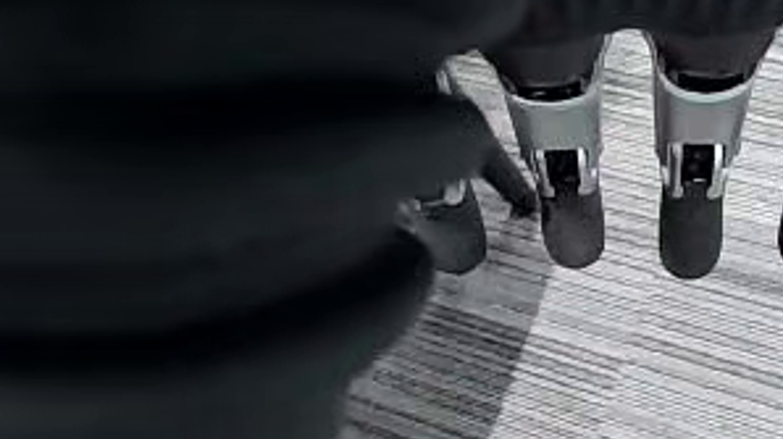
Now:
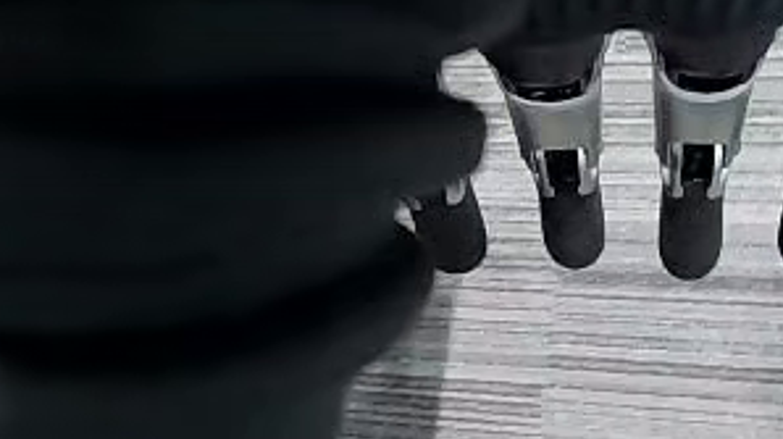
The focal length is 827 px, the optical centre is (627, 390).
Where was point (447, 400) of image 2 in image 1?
[528, 354]
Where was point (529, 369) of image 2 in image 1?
[611, 341]
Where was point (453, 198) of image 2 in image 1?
on the gripper
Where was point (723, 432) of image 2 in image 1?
out of view
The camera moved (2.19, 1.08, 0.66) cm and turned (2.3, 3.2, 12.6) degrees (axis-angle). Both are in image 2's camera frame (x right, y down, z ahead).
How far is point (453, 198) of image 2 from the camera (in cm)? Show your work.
Match in image 1: it moves with the camera, so can't triangulate
Depth by eye ~ 16.1 cm
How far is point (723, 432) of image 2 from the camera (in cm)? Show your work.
Match in image 1: out of view, so can't triangulate
Depth by eye ~ 57.5 cm
